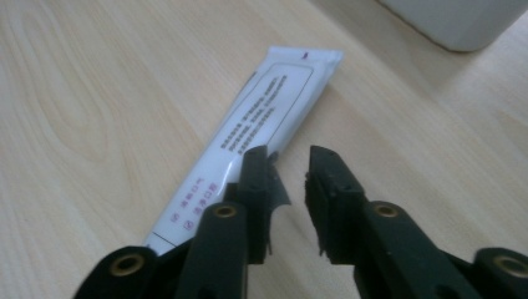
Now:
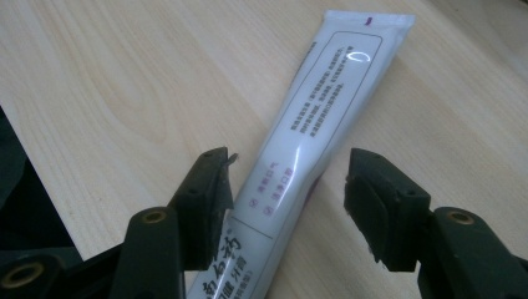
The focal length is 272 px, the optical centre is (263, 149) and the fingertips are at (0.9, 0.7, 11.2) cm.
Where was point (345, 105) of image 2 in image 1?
[274, 126]
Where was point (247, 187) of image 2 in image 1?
[172, 202]
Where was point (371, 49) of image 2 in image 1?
[303, 78]
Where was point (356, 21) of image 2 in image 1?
[295, 55]
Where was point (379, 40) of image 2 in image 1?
[310, 70]
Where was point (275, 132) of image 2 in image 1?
[207, 151]
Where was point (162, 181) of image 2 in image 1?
[96, 201]
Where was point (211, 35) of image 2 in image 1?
[162, 64]
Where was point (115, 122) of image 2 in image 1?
[55, 141]
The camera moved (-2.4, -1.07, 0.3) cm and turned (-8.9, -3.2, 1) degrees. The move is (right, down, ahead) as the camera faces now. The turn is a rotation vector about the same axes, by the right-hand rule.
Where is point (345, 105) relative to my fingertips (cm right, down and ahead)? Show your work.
Same point in image 1: (274, 126)
Lens distortion: small
Without the rotation = (274, 126) rotated by (8.9, 3.2, -1) degrees = (289, 82)
Parallax in x = 289 - 345 = -56 px
Pixels from centre = 289 - 263 = 26 px
Depth = (focal length * move right - pixels from centre * move ahead) / parallax = (272 * (-2.4) - 26 * 0.3) / (-56) = (-652.8 - 7.8) / (-56) = -660.6 / (-56) = 11.8 cm
Right of the camera = (x - centre x) * depth / focal length = (345 - 263) * 11.8 / 272 = 3.6 cm
Down from the camera = (y - centre y) * depth / focal length = (105 - 149) * 11.8 / 272 = -1.9 cm
Offset = (right, down, depth) - fingertips = (3.6, -1.9, 11.8) - (0.9, 0.7, 11.2) = (2.7, -2.6, 0.6) cm
Would the fingertips close on that exact spot? no
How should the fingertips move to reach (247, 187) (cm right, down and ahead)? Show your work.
Same point in image 1: (172, 202)
Lens distortion: small
Without the rotation = (172, 202) rotated by (8.9, 3.2, -1) degrees = (191, 160)
Parallax in x = 191 - 247 = -56 px
Pixels from centre = 191 - 263 = -72 px
Depth = (focal length * move right - pixels from centre * move ahead) / parallax = (272 * (-2.4) - (-72) * 0.3) / (-56) = (-652.8 - (-21.6)) / (-56) = -631.2 / (-56) = 11.3 cm
Right of the camera = (x - centre x) * depth / focal length = (247 - 263) * 11.3 / 272 = -0.7 cm
Down from the camera = (y - centre y) * depth / focal length = (187 - 149) * 11.3 / 272 = 1.6 cm
Offset = (right, down, depth) - fingertips = (-0.7, 1.6, 11.3) - (0.9, 0.7, 11.2) = (-1.6, 0.9, 0.1) cm
Would the fingertips close on that exact spot? yes
